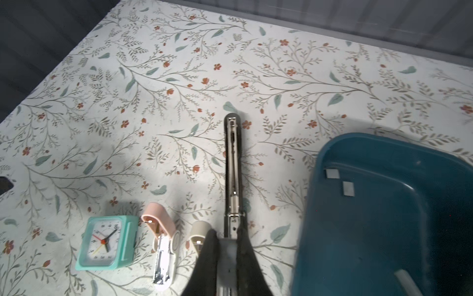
For a narrow frame that holds only half the photo, left or right, which half should go in so the part of the blue tub @ x=330, y=231 is excluded?
=> Left.
If the image were cropped to keep only x < width / 2, would the part of the blue tub @ x=330, y=231 be cut out?
=> Yes.
